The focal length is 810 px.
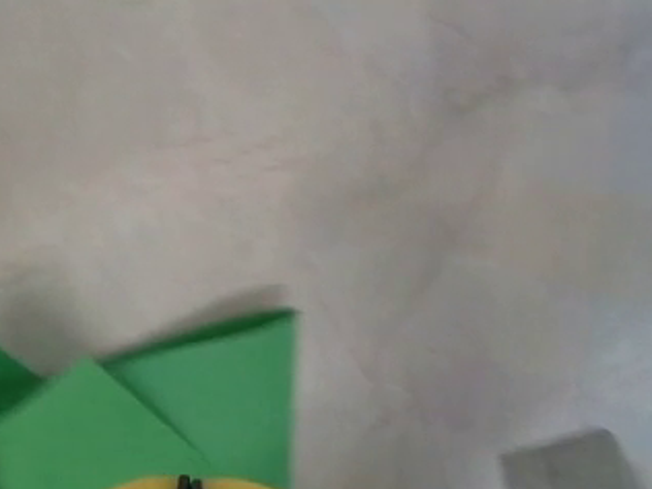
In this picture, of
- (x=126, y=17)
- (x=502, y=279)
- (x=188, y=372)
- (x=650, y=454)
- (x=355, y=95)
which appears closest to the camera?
(x=126, y=17)

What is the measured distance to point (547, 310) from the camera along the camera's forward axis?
284mm

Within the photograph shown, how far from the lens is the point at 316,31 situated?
16.8cm

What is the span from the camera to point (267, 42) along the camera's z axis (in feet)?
0.518

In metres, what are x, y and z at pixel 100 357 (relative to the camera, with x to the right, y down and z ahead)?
(-0.040, 0.020, 0.139)

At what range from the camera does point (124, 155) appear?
5.33 inches

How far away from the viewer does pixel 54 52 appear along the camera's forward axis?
12.1 centimetres

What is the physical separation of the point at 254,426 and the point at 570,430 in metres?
0.181

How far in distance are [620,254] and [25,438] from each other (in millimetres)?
254

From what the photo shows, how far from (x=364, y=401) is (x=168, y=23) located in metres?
0.111

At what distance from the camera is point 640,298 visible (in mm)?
352

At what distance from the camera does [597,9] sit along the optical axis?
27.2 centimetres

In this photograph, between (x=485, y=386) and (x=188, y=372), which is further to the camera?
(x=485, y=386)

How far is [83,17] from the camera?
4.88 inches

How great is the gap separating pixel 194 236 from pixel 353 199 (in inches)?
1.92

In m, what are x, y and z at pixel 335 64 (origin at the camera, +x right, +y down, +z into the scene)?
(0.002, -0.039, 0.175)

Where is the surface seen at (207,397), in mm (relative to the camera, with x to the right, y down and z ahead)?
(-24, 30, 161)

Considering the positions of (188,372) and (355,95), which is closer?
(188,372)

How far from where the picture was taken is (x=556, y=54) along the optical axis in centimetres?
25.6

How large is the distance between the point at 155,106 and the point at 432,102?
0.089m

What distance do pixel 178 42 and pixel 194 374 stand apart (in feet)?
0.207

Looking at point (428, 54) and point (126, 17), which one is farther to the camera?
point (428, 54)

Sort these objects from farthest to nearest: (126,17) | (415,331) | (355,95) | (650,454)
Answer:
1. (650,454)
2. (415,331)
3. (355,95)
4. (126,17)
